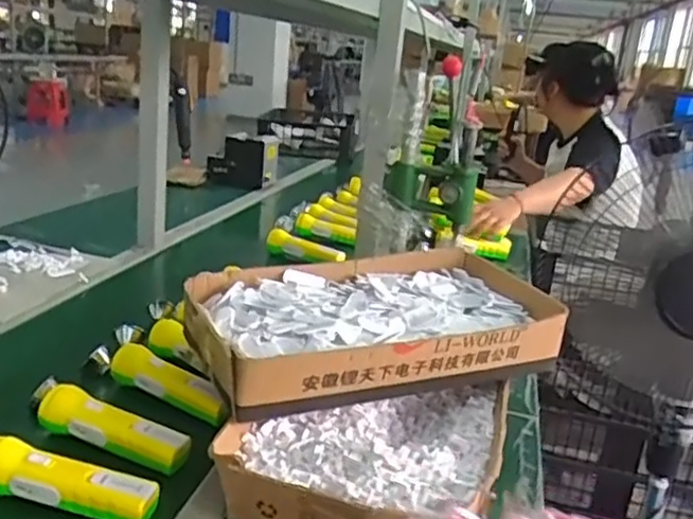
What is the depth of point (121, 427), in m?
0.72
